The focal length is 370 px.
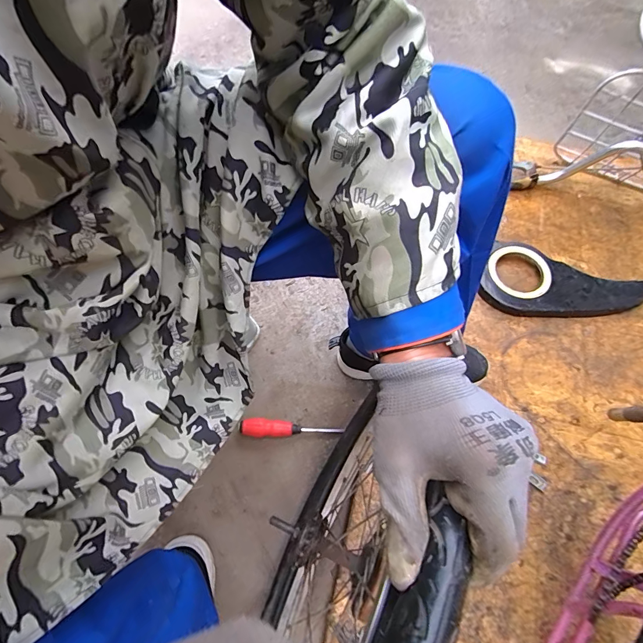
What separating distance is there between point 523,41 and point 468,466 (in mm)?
1512

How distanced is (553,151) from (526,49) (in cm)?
51.8

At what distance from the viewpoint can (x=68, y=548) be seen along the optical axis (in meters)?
0.294

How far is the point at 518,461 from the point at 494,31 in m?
1.570

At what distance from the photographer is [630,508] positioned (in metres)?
0.441

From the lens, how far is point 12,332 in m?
0.281

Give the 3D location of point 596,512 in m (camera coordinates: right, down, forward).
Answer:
(0.468, 0.325, 0.601)

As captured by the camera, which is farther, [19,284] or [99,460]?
[99,460]

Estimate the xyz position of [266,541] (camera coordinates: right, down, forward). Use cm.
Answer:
(-9.1, 36.3, 59.5)

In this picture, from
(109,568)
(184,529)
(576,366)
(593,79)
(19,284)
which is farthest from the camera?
(593,79)

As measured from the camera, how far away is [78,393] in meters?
0.312

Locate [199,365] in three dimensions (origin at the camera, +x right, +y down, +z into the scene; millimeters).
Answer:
(-138, 51, 417)

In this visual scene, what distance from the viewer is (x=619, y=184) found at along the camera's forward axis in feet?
2.967

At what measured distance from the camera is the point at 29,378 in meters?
0.288

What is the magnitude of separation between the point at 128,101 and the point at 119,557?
0.367m

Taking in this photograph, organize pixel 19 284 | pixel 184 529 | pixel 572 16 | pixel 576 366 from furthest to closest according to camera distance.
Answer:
pixel 572 16 → pixel 576 366 → pixel 184 529 → pixel 19 284

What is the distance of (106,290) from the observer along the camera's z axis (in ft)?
0.984

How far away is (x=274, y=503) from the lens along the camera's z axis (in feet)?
2.040

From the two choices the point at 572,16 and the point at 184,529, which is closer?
the point at 184,529

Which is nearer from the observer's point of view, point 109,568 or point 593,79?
point 109,568

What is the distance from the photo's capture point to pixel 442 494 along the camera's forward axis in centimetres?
22.0

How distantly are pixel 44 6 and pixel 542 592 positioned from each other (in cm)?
82.1

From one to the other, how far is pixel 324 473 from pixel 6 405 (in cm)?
45.7
